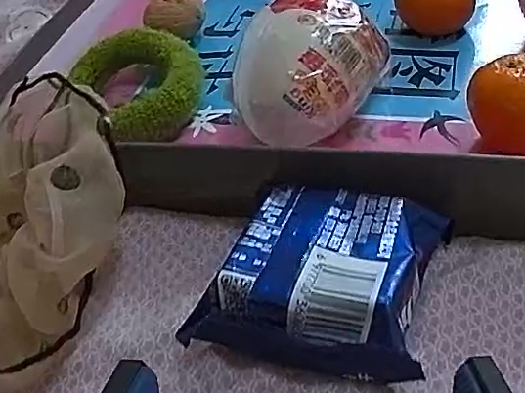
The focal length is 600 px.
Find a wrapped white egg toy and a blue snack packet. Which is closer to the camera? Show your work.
Wrapped white egg toy: pixel (310, 69), depth ≈ 20.3 cm
Blue snack packet: pixel (321, 283), depth ≈ 15.7 cm
Depths: 15.7 < 20.3
Closer: blue snack packet
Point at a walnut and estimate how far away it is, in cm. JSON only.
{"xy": [172, 11], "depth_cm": 28.9}
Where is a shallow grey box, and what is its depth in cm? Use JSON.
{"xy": [418, 189], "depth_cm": 18.6}
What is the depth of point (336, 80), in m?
0.208
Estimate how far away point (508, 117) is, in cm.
19.7
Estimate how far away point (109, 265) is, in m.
0.208
